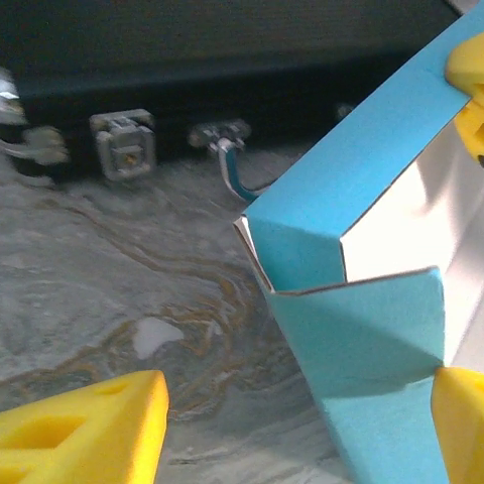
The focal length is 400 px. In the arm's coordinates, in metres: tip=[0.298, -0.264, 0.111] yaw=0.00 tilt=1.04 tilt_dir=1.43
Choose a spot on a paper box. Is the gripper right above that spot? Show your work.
Paper box: pixel (378, 287)
Where the gripper would land: (246, 440)
Error right in the image ≈ 0.011 m
Error up in the image ≈ 0.015 m
Image right, in the arm's axes = (cos(yaw), sin(yaw)) = (cos(0.00), sin(0.00)) = (1.000, 0.000)
Image up, in the arm's axes = (-sin(yaw), cos(yaw)) = (0.000, 1.000)
Move = error right · image right + error up · image up = 0.011 · (1.000, 0.000) + 0.015 · (0.000, 1.000) = (0.011, 0.015) m
New position = tip + move = (0.298, -0.264) + (0.011, 0.015) = (0.309, -0.249) m
Length of the move = √(0.011² + 0.015²) = 0.019 m
Lined up (within 0.02 m)? 0.019 < 0.02, so yes
